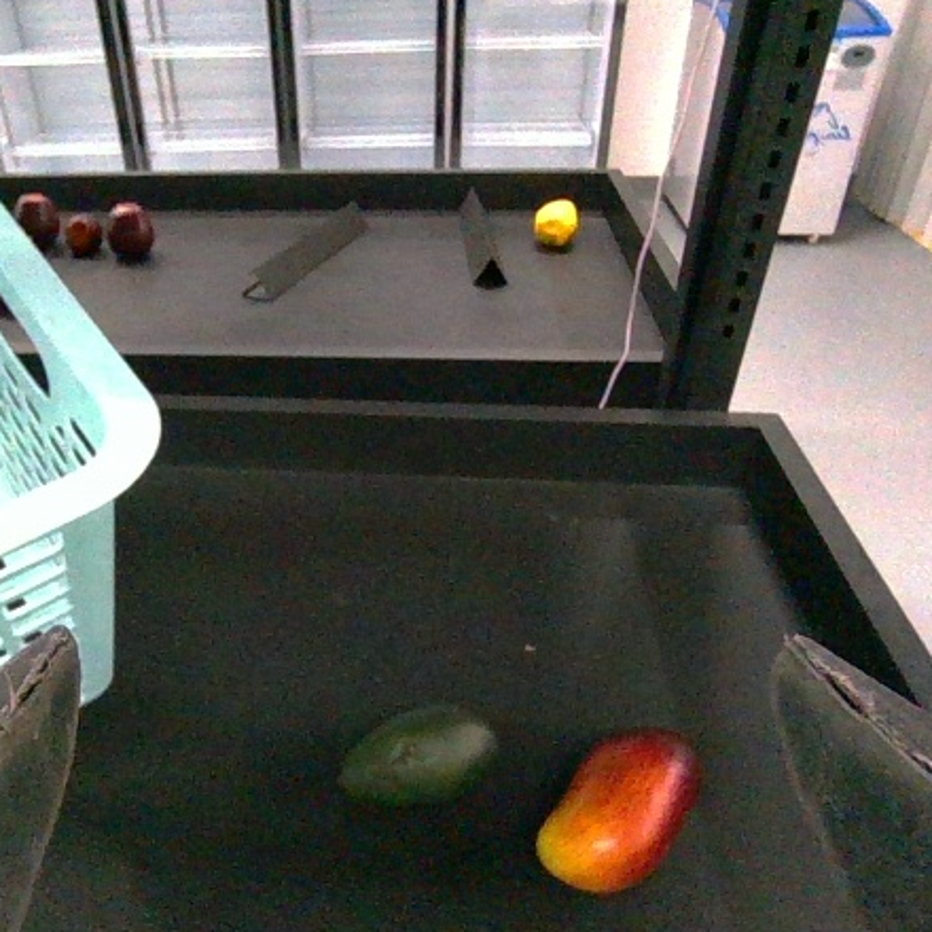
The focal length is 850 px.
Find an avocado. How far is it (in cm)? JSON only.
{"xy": [418, 757], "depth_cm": 50.3}
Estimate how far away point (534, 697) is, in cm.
59.2
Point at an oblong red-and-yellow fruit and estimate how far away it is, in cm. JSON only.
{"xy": [619, 808], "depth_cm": 46.6}
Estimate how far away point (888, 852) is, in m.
0.081
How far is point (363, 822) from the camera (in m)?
0.513
